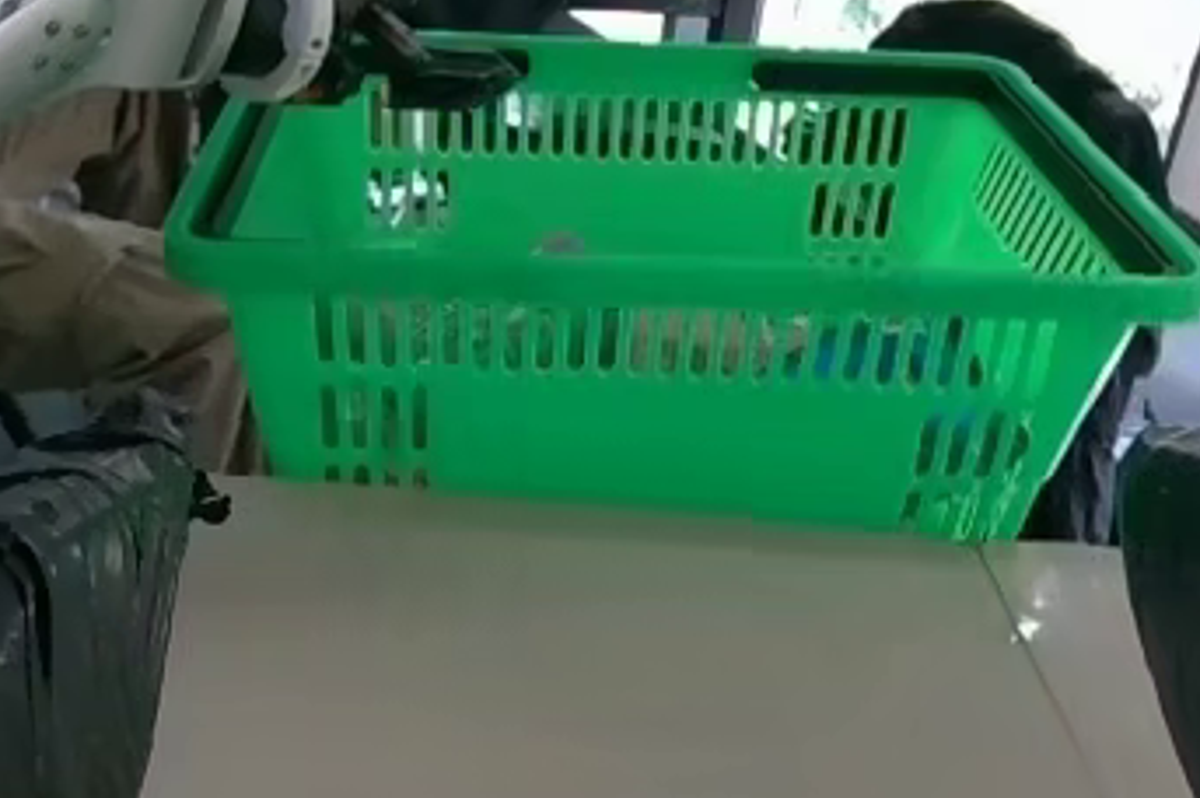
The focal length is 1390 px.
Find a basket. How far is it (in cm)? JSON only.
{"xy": [788, 225], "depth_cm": 80.6}
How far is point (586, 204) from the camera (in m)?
0.794
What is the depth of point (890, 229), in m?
0.806
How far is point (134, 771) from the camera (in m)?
0.088
